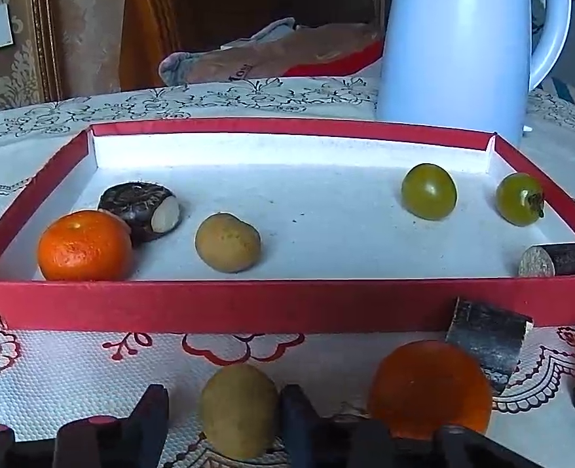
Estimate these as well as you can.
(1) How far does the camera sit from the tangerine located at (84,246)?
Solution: 20 centimetres
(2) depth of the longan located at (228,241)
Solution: 23 centimetres
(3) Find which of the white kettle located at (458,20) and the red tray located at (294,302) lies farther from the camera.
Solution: the white kettle
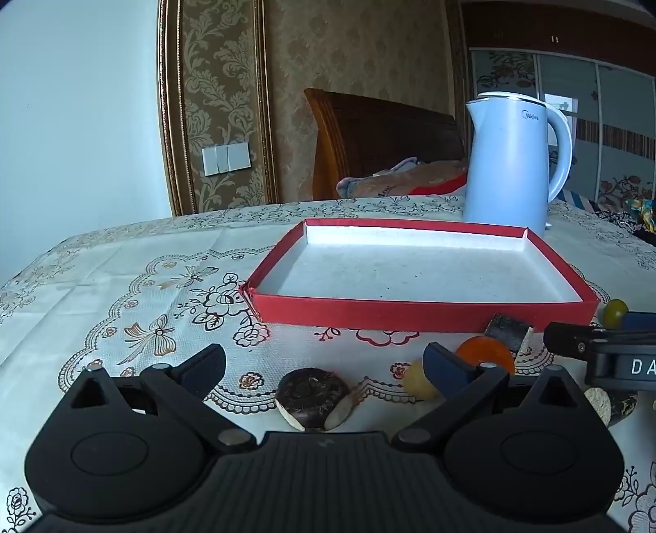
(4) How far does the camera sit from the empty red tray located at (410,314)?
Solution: 23 centimetres
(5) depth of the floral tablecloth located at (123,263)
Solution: 38 centimetres
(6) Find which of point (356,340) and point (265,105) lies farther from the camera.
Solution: point (265,105)
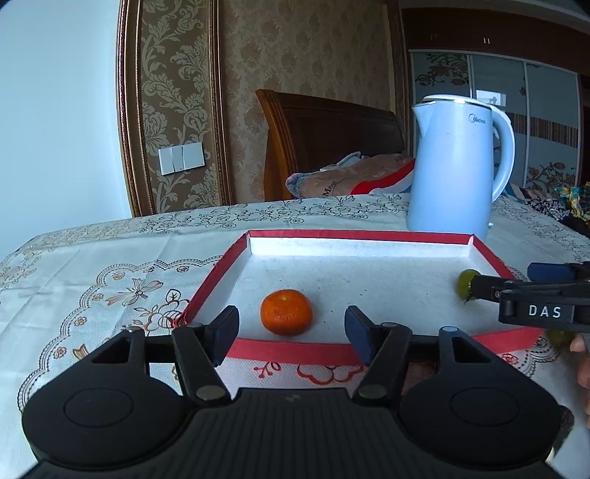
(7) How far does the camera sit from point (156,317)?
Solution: 25 centimetres
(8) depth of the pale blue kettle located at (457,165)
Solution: 34 centimetres
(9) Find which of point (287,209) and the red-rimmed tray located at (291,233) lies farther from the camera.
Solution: point (287,209)
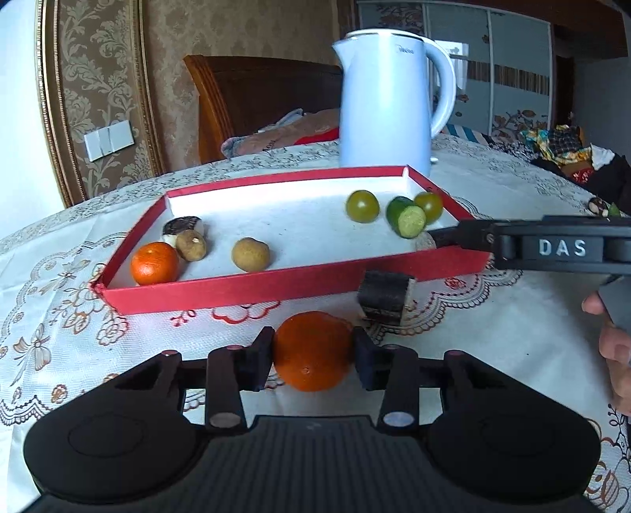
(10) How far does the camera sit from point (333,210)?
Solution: 33 centimetres
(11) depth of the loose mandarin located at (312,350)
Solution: 13 centimetres
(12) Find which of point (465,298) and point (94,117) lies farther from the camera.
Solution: point (94,117)
